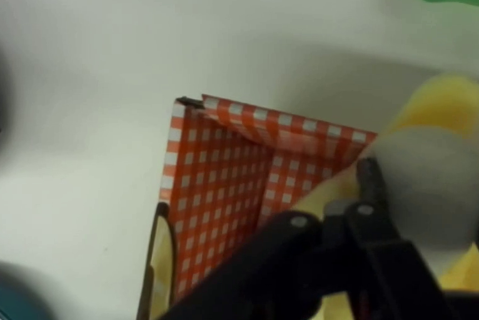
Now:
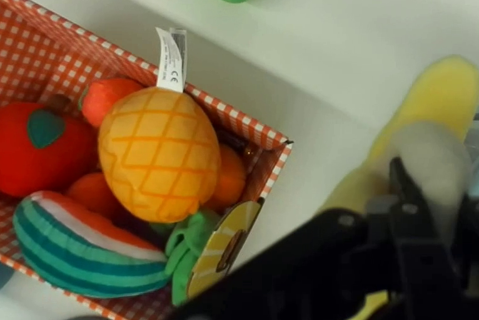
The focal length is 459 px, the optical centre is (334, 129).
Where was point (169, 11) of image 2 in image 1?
[407, 53]
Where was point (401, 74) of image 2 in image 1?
out of view
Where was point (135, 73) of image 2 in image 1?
hidden
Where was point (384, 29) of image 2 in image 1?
out of view
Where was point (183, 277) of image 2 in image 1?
out of view
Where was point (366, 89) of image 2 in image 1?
out of view
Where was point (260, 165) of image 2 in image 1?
out of view
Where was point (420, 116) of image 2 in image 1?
moved
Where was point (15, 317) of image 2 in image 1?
out of view
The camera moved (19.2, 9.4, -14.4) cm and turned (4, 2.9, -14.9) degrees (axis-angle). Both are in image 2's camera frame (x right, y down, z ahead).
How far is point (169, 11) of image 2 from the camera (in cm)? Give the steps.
Match in image 1: (407, 53)
Lens distortion: small
With the camera's turn undone = (407, 53) rotated by (-4, -2.9, 14.9) degrees = (396, 104)
Parallax in x = 396 − 169 = 227 px
Pixels from centre = 396 − 334 = 62 px
Depth = (focal length × move right − pixels from centre × move ahead) ÷ parallax = (459 × 19.2 − 62 × (-14.4)) ÷ 227 = (8812.8 − (-892.8)) ÷ 227 = 9705.6 ÷ 227 = 42.8 cm
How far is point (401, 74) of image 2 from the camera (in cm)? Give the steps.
Match in image 1: out of view, so can't triangulate
Estimated depth ≈ 42.9 cm
